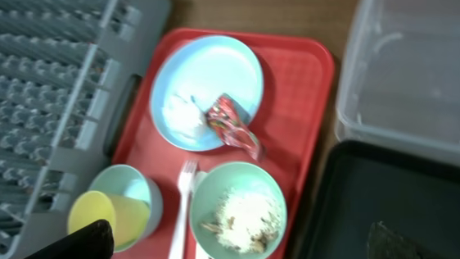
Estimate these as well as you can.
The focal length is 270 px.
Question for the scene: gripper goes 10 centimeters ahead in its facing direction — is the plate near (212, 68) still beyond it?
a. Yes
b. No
a
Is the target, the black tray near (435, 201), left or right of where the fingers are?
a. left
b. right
b
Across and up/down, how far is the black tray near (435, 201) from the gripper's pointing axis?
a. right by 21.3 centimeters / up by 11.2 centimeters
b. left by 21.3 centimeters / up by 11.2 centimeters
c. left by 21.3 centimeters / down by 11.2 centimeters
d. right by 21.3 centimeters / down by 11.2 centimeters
d
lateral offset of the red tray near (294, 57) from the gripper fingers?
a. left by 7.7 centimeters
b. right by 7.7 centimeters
b
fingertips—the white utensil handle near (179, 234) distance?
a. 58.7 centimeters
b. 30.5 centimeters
b
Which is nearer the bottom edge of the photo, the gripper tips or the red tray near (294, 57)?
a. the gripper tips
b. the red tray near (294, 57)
a
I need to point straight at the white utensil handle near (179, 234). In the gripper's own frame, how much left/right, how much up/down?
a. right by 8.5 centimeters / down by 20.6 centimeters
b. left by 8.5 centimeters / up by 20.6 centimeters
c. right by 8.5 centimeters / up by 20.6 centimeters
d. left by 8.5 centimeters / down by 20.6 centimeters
d
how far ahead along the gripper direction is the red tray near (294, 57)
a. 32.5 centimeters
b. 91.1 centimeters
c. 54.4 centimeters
a
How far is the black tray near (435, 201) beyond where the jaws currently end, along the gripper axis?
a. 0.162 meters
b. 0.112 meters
a
